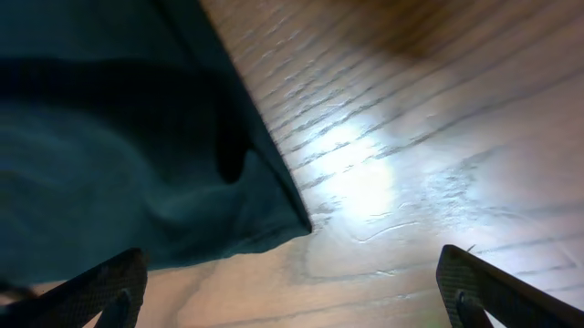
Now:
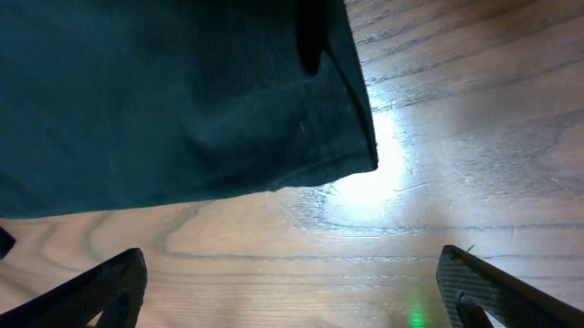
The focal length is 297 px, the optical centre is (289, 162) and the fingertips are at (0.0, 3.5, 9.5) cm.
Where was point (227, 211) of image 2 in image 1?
[224, 282]
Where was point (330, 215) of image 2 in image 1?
[314, 270]
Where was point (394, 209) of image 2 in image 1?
[367, 255]
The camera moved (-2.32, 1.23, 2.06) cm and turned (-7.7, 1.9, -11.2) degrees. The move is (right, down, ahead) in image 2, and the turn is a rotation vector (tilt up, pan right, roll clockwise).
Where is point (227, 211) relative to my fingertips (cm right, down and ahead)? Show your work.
Same point in image 1: (224, 282)
Lens distortion: small
Without the rotation = (224, 282) rotated by (7.7, -1.9, 11.2) degrees = (199, 224)
Disparity in x = 199 - 227 = -28 px
Pixels from centre = 199 - 289 = -90 px
Depth = (focal length * move right - pixels from centre * move ahead) / disparity = (297 * (-2.32) - (-90) * 2.06) / (-28) = (-689.04 - (-185.4)) / (-28) = -503.64 / (-28) = 18.0 cm
Right of the camera = (x - centre x) * depth / focal length = (227 - 289) * 18.0 / 297 = -3.8 cm
Down from the camera = (y - centre y) * depth / focal length = (211 - 162) * 18.0 / 297 = 3.0 cm
Offset = (right, down, depth) - fingertips = (-3.8, 3.0, 18.0) - (0.0, 3.5, 9.5) = (-3.8, -0.5, 8.5) cm
Between the fingers? no
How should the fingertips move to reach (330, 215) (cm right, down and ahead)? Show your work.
Same point in image 1: (314, 270)
Lens distortion: small
Without the rotation = (314, 270) rotated by (7.7, -1.9, 11.2) degrees = (287, 229)
Disparity in x = 287 - 330 = -43 px
Pixels from centre = 287 - 289 = -2 px
Depth = (focal length * move right - pixels from centre * move ahead) / disparity = (297 * (-2.32) - (-2) * 2.06) / (-43) = (-689.04 - (-4.12)) / (-43) = -684.92 / (-43) = 15.9 cm
Right of the camera = (x - centre x) * depth / focal length = (330 - 289) * 15.9 / 297 = 2.2 cm
Down from the camera = (y - centre y) * depth / focal length = (215 - 162) * 15.9 / 297 = 2.8 cm
Offset = (right, down, depth) - fingertips = (2.2, 2.8, 15.9) - (0.0, 3.5, 9.5) = (2.2, -0.7, 6.4) cm
Between the fingers? no
